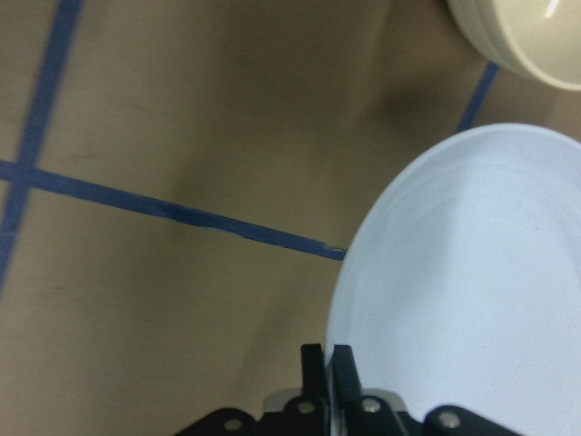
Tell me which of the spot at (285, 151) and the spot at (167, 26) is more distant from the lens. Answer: the spot at (285, 151)
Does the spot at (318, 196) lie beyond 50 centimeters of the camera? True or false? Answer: false
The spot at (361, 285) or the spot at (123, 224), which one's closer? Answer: the spot at (361, 285)
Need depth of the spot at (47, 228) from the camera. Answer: approx. 22 centimeters
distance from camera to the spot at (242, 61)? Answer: approx. 22 centimeters
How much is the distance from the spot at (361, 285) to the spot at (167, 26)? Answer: approx. 16 centimeters
